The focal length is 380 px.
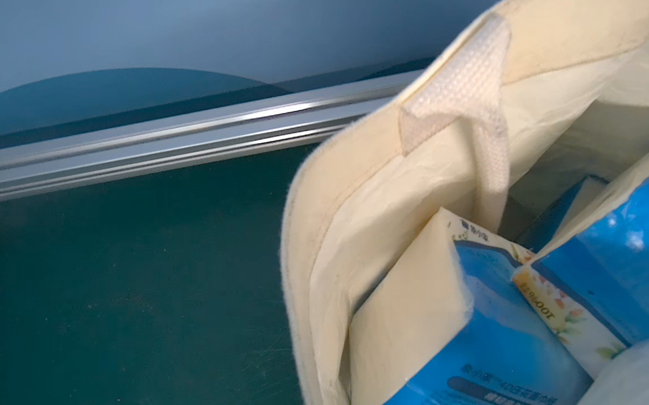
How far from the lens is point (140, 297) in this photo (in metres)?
0.398

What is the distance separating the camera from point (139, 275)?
40.5 cm

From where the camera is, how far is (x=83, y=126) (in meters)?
0.419

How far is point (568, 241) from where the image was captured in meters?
0.125

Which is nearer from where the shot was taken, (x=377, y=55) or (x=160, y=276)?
(x=377, y=55)

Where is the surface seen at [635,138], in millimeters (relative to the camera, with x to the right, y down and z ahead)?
(144, -28, 166)

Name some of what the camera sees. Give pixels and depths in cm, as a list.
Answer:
- green floor (134,341): 38.6 cm
- silver rail (120,140): 38.9 cm
- cream canvas bag (594,46): 12.5 cm

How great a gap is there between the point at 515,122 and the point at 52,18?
1.059 feet

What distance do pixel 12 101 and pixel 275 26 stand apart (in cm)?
24.2

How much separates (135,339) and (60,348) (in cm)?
7.8

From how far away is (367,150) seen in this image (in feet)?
0.372

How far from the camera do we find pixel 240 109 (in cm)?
36.9

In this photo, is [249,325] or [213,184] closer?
[249,325]

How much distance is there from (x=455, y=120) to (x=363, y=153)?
33 mm

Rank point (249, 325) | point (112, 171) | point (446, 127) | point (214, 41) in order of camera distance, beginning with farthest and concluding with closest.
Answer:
point (112, 171) > point (249, 325) > point (214, 41) > point (446, 127)

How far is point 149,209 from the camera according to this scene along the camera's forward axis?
16.66 inches

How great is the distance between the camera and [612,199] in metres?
0.127

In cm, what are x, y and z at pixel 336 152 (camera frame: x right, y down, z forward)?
(0.4, -1.2, 10.7)
